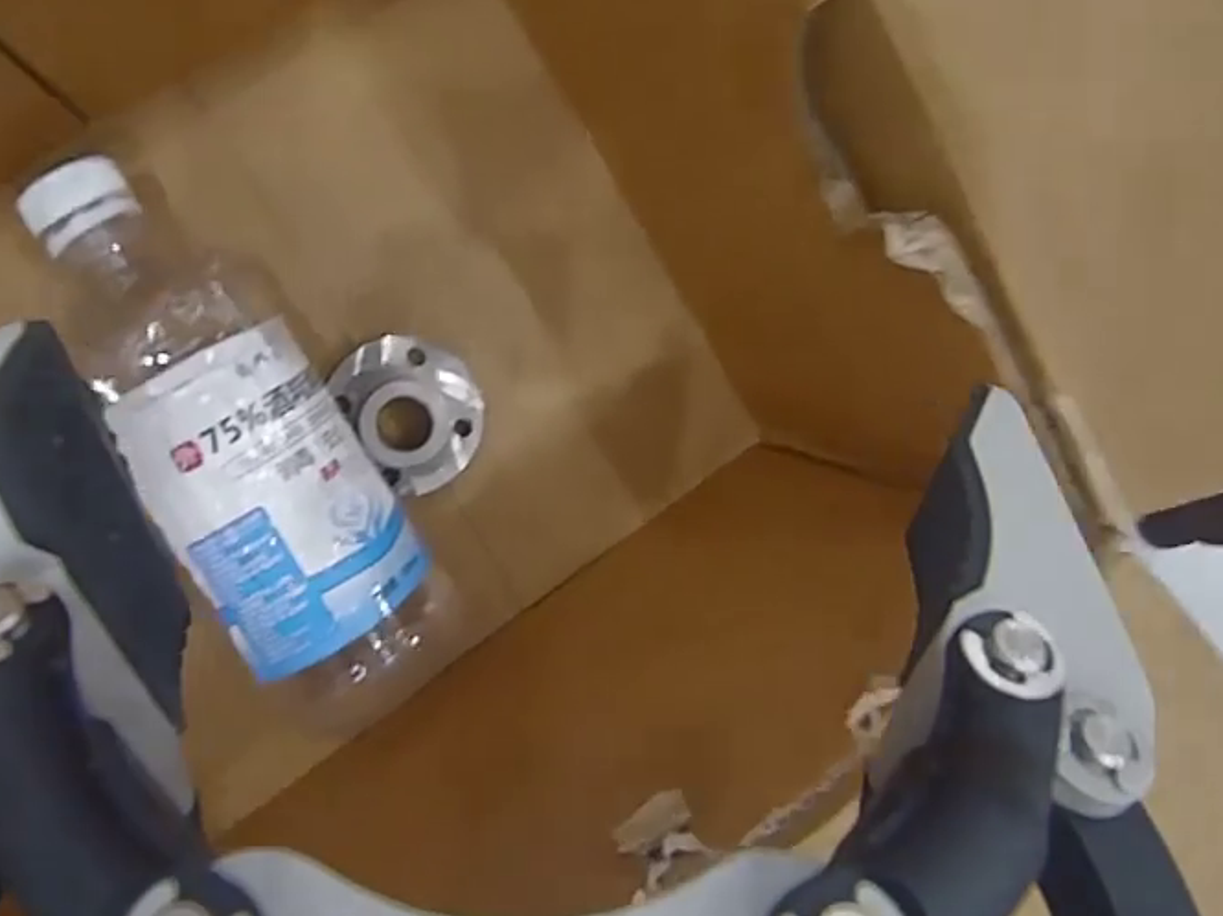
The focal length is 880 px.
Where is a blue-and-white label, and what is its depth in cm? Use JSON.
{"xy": [251, 469], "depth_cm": 24.2}
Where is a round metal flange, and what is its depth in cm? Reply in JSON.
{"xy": [414, 403], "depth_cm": 30.9}
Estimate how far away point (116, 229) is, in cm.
25.5
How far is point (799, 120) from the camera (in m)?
0.211
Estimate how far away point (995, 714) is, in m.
0.076
